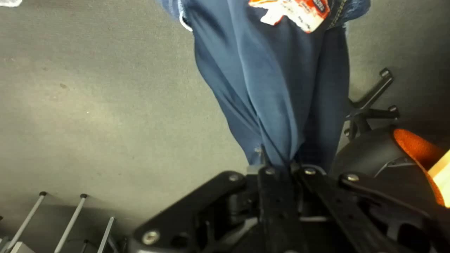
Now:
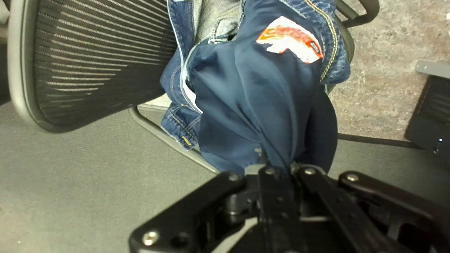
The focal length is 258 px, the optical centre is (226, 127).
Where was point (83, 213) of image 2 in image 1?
[132, 86]
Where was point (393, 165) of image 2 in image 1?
[425, 15]
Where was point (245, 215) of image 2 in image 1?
on the gripper
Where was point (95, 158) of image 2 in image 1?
[131, 34]
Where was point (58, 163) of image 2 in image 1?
[100, 42]
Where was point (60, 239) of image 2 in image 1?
[119, 109]
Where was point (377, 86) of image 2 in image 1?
out of view
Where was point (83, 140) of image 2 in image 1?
[117, 17]
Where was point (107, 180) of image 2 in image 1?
[146, 55]
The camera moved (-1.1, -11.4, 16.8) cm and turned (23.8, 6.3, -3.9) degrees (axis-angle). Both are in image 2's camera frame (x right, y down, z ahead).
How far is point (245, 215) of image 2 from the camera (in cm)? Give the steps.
Match in image 1: it moves with the camera, so can't triangulate
Estimated depth ≈ 12.3 cm
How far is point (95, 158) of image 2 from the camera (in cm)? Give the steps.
Match in image 1: (131, 34)
Lens distortion: small
With the camera's turn undone = (131, 34) rotated by (-23.8, -6.3, 3.9) degrees = (107, 136)
Shift in y = 136 − 158 = -22 px
Pixels from centre = 136 − 127 = 9 px
Depth = (focal length × move down − pixels from centre × move ahead) / shift = (258 × (-11.4) − 9 × 16.8) / (-22) = (-2941.2 − 151.2) / (-22) = -3092.4 / (-22) = 140.6 cm
